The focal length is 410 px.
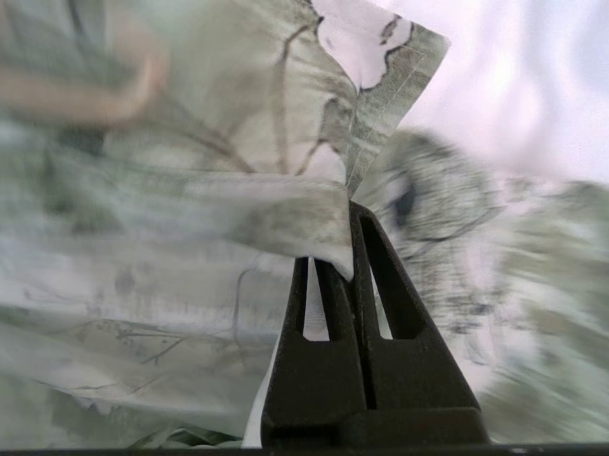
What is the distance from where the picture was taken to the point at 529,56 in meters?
0.22

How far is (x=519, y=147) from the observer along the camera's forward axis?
0.747 feet

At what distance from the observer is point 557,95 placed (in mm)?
209

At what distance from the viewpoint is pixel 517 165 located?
0.23 m

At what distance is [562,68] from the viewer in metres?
0.21

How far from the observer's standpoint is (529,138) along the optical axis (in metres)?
0.22

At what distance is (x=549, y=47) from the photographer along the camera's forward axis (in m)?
0.21
